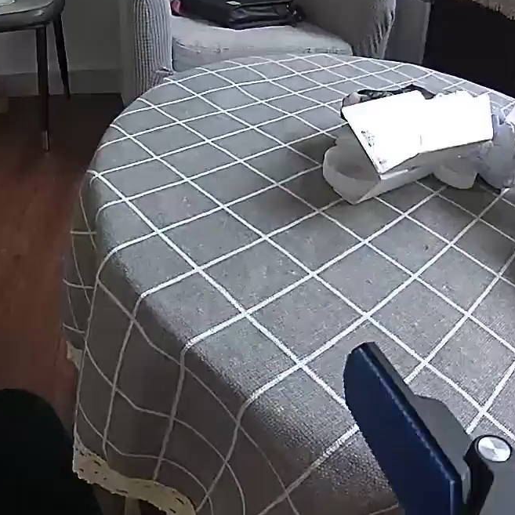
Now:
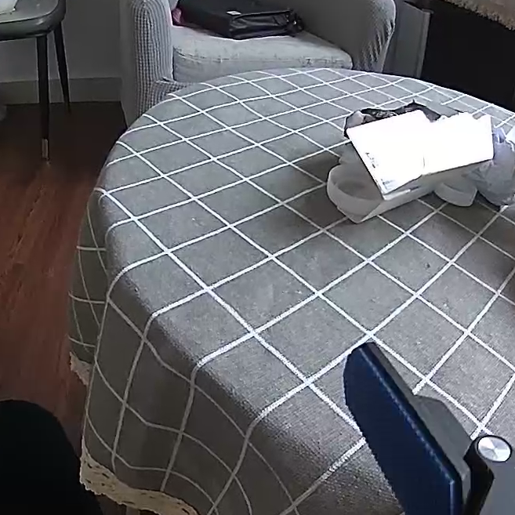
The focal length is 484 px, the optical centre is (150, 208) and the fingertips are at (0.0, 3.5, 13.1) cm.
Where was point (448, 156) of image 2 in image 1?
[446, 135]
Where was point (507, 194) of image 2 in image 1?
[508, 176]
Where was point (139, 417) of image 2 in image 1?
[129, 401]
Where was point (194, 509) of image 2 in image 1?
[188, 499]
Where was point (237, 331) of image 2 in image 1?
[227, 311]
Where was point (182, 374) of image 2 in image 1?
[171, 355]
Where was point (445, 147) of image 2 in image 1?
[443, 126]
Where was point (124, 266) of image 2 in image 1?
[113, 247]
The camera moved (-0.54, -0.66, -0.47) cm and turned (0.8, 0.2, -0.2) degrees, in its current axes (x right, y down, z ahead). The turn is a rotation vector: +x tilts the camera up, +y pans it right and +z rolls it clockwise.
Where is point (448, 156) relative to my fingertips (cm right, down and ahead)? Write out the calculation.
In image 1: (446, 135)
Lens distortion: too large to triangulate
Estimated depth ≈ 21.5 cm
Right of the camera ≈ 15.5 cm
Down from the camera ≈ -2.7 cm
From the fingertips = (right, down, depth) − fingertips = (15.5, -2.7, 21.5) − (0.0, 3.5, 13.1) = (15.5, -6.2, 8.4) cm
Between the fingers? no
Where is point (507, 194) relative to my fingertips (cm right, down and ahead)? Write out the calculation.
In image 1: (508, 176)
Lens distortion: too large to triangulate
Estimated depth ≈ 25.0 cm
Right of the camera ≈ 23.1 cm
Down from the camera ≈ -0.9 cm
From the fingertips = (right, down, depth) − fingertips = (23.1, -0.9, 25.0) − (0.0, 3.5, 13.1) = (23.1, -4.4, 11.9) cm
Between the fingers? no
